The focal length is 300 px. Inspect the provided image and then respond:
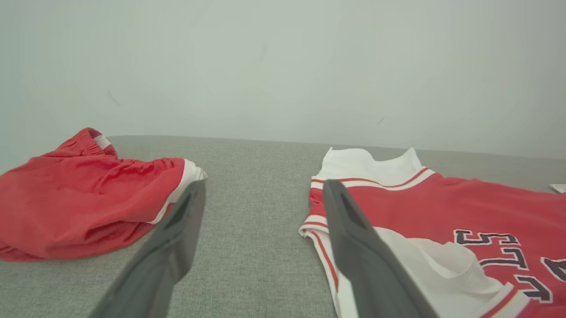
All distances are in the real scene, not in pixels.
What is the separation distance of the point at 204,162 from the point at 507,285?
340mm

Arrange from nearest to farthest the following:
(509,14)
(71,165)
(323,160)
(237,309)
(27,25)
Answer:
1. (237,309)
2. (71,165)
3. (323,160)
4. (27,25)
5. (509,14)

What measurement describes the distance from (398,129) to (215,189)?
49.4 cm

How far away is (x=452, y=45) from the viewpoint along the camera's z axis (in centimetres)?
61.9

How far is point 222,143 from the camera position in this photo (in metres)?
0.460

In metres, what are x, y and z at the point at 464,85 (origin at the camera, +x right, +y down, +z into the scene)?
(0.383, -0.155, 0.652)

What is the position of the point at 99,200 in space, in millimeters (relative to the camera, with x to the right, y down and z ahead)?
(-167, 38, 251)

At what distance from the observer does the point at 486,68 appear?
64.1 centimetres

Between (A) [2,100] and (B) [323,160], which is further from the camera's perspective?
(A) [2,100]

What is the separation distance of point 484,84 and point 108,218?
74.2cm

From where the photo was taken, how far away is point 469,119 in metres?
0.683

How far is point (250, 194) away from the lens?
326mm

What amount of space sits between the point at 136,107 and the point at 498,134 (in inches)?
32.19

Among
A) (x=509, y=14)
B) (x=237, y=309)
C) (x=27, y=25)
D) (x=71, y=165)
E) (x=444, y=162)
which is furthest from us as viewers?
(x=509, y=14)

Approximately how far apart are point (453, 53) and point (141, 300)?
719 mm

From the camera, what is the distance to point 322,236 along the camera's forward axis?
0.264 meters

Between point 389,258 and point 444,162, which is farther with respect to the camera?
point 444,162

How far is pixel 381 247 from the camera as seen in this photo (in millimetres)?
79

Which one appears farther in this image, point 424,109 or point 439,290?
point 424,109

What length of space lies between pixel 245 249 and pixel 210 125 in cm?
43.9

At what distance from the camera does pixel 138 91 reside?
1.983 ft

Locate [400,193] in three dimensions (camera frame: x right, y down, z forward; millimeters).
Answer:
(133, 40, 340)

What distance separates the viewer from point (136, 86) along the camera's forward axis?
0.600 meters
